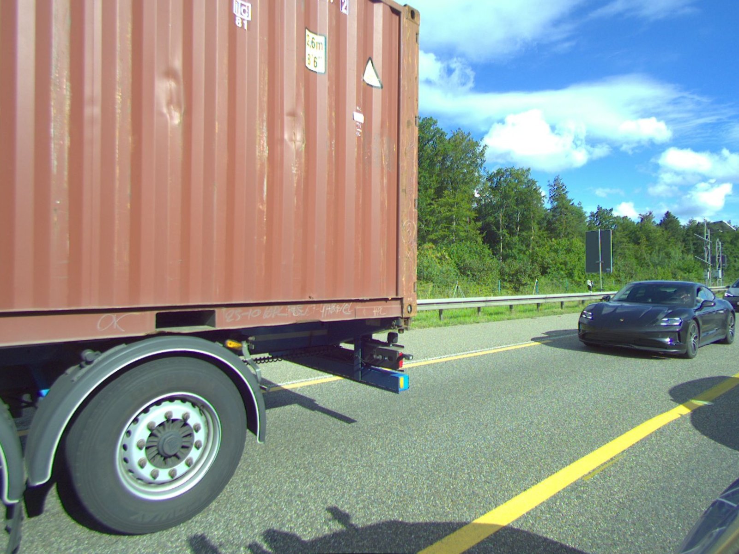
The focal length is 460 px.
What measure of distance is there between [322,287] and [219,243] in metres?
0.84

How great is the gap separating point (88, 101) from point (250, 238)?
1.12 m

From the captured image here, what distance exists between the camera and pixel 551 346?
948 cm

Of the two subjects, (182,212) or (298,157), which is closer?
(182,212)

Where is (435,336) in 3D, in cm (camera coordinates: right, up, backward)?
(157, -134, -1087)

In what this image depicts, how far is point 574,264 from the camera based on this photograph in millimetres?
39548

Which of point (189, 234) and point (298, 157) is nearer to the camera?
point (189, 234)

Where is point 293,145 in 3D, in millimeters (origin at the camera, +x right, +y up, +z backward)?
(-524, 878, -3161)

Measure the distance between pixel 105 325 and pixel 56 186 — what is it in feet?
2.37

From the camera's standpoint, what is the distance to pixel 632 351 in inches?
354

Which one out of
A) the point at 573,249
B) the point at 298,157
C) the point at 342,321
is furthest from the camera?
the point at 573,249

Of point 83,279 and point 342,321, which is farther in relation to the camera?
point 342,321

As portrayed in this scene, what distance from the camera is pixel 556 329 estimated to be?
40.6 ft

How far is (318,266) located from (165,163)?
121 cm

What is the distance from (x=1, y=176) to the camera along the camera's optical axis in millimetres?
2091

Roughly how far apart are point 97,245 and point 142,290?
0.32 metres

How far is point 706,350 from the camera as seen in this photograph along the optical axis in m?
9.21

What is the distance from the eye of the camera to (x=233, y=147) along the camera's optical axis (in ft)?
9.35

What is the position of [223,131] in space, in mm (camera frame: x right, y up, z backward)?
(-912, 871, -2839)

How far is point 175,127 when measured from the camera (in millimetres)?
2657

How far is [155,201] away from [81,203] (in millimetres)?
369

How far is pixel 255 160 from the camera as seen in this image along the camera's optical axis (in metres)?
2.98

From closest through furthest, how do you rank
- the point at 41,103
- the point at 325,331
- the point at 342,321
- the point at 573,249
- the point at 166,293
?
the point at 41,103 → the point at 166,293 → the point at 342,321 → the point at 325,331 → the point at 573,249
